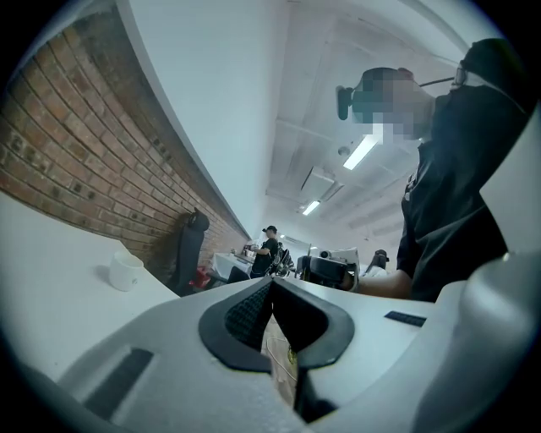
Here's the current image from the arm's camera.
What's the camera's distance to pixel (250, 224), in m? Roughly is fine. Digits only.
3.4
Work out which of pixel (206, 277) and pixel (341, 167) is closer to the camera.
pixel (206, 277)
From the camera, how far is pixel (308, 160), in m? Roughly is fine. Digits only.
2.7
Which is nearest the camera out of pixel (232, 152) and pixel (288, 123)?
pixel (232, 152)
In this picture, how far from the camera is pixel (333, 150), in m? Roughly is fine. Digits only.
2.2
Can you estimate how far pixel (250, 224) is from pixel (333, 150), in m? Roughly is fine. Digits only.
2.6
How far apart, point to point, are pixel (341, 167) and pixel (206, 277), in m? Roughly is fine. Digits only.
3.1
